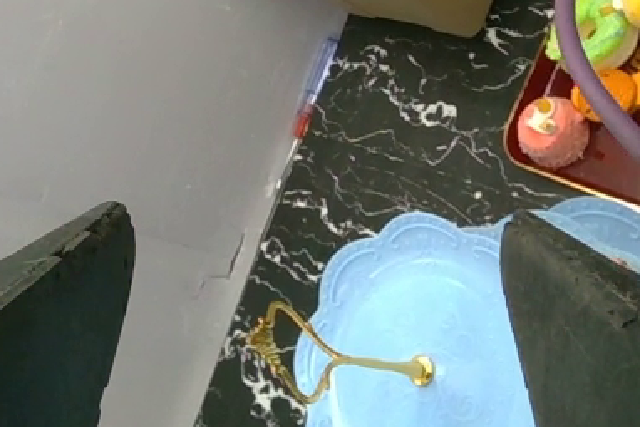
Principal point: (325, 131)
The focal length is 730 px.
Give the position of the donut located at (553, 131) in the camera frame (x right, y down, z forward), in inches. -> (6.9, 0.0, 21.8)
